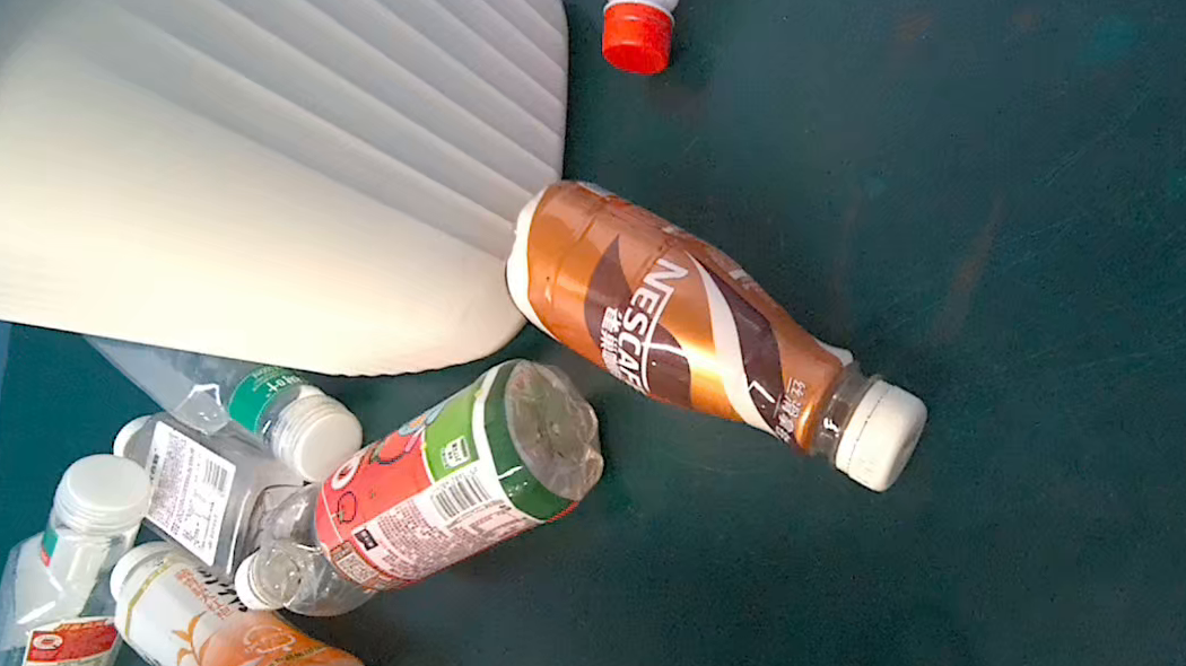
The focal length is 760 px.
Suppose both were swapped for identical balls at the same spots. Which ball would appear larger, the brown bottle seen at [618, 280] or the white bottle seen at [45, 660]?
the brown bottle
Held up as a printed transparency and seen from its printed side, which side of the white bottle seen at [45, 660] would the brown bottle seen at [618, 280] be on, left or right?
right
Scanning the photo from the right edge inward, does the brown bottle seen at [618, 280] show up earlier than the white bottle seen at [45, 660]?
yes
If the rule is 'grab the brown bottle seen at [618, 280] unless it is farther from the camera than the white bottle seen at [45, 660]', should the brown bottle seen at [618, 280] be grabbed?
yes
